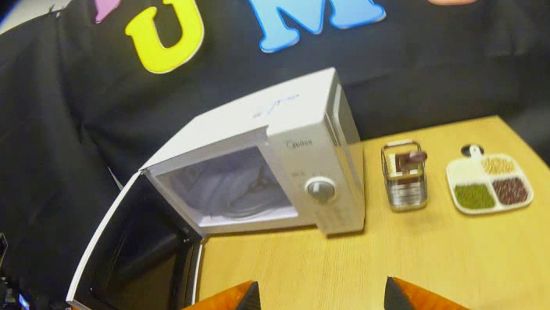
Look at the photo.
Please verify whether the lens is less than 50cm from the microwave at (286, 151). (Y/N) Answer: Y.
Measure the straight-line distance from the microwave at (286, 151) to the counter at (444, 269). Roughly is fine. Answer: 29cm.
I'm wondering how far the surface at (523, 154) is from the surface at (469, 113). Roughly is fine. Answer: 22cm.
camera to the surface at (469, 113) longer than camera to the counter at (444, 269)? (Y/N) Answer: Y.
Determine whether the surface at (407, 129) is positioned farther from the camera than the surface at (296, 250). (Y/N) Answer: Y.
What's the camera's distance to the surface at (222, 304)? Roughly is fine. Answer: 11cm.
